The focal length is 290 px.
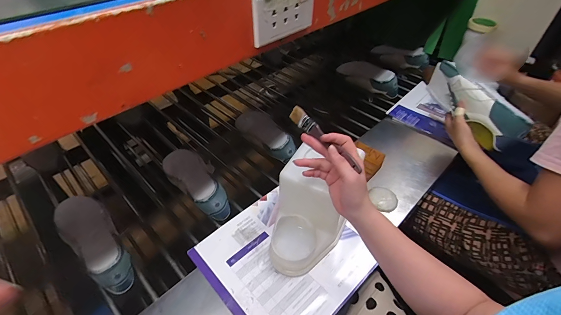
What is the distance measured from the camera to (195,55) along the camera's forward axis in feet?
1.191

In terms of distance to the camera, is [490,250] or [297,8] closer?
[297,8]

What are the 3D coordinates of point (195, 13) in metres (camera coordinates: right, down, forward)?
(-0.100, -0.169, 0.336)

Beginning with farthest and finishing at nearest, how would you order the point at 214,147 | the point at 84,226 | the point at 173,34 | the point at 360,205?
the point at 214,147, the point at 84,226, the point at 360,205, the point at 173,34

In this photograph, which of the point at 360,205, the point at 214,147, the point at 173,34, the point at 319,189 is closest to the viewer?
the point at 173,34

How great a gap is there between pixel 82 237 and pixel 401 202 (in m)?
0.703

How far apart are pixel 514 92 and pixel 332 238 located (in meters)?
0.730

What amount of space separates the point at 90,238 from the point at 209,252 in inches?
9.39

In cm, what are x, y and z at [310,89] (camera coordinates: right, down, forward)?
(13.5, -30.6, 129.2)

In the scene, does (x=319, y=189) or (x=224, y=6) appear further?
(x=319, y=189)

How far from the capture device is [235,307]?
523 mm

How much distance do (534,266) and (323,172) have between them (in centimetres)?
52.5

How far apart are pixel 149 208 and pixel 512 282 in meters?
1.061

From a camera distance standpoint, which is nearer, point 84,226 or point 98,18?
point 98,18

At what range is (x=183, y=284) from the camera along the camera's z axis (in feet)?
1.811

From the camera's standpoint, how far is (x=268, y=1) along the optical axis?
1.283ft

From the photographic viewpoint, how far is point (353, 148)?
46.1 centimetres

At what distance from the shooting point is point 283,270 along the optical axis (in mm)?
565

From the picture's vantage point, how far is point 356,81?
3.695 ft

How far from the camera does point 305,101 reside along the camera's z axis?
4.366 feet

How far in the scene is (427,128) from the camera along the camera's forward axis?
0.887 metres

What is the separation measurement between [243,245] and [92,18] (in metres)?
0.477

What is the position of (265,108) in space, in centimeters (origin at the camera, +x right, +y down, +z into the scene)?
(-7.0, -23.2, 135.8)
